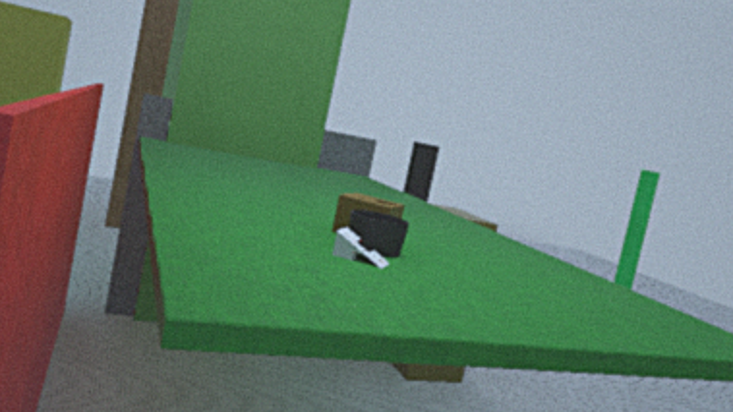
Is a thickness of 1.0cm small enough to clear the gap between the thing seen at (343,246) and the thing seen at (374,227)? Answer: yes
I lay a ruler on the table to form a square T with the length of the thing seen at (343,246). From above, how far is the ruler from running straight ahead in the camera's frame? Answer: 16°
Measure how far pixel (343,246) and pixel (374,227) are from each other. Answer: 7.7cm
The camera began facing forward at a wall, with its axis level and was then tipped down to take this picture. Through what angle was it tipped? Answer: 7°
